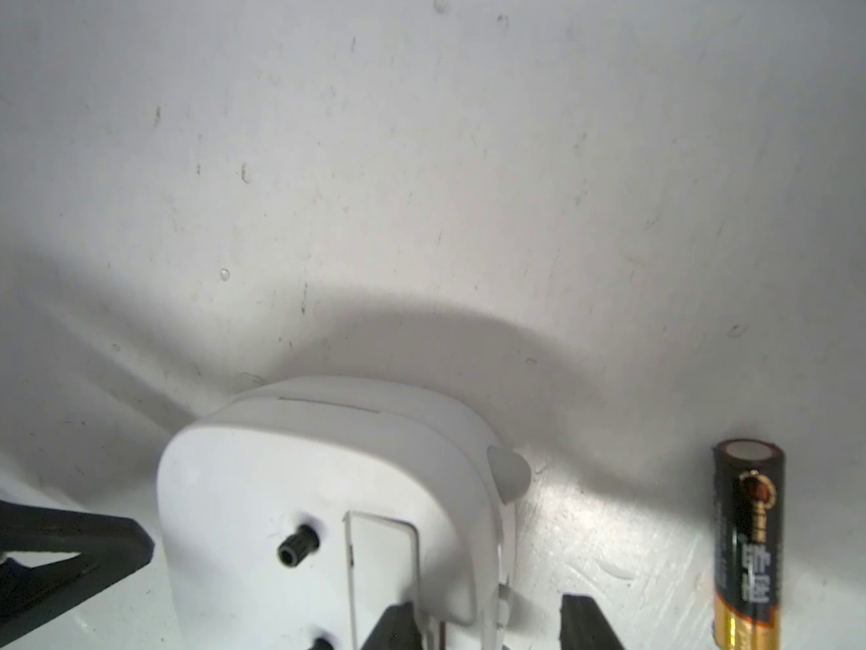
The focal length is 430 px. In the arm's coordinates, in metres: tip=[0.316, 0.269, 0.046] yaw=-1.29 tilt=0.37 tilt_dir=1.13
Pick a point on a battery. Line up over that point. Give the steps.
Battery: at (749, 551)
Where the gripper would land: (463, 613)
Error right in the picture ≈ 0.061 m
Error up in the picture ≈ 0.009 m
Picture right, in the arm's axes = (cos(yaw), sin(yaw)) = (cos(-1.29), sin(-1.29)) = (0.277, -0.961)
Picture up, in the arm's axes = (-sin(yaw), cos(yaw)) = (0.961, 0.277)
Move = error right × picture right + error up × picture up = 0.061 × (0.277, -0.961) + 0.009 × (0.961, 0.277) = (0.026, -0.056) m
Target = tip + move = (0.316, 0.269) + (0.026, -0.056) = (0.342, 0.213) m
Length of the move = √(0.026² + (-0.056)²) = 0.062 m
Lined up to begin with (within 0.02 m)? 0.062 ≥ 0.02, so no
